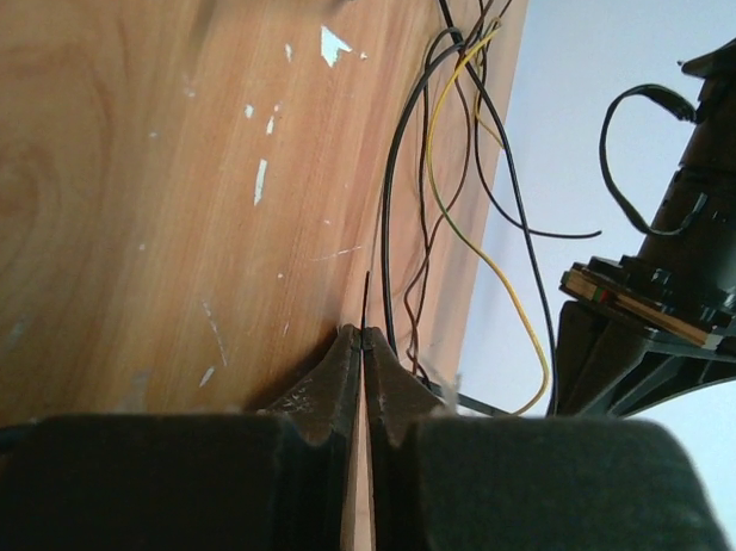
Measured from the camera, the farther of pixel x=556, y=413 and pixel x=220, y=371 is pixel x=556, y=413.
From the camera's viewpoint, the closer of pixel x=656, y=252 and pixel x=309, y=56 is pixel x=309, y=56.
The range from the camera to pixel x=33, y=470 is 3.1 cm.
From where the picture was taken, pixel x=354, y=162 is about 13.7 cm away.
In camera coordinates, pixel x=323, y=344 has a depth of 13.8 cm.
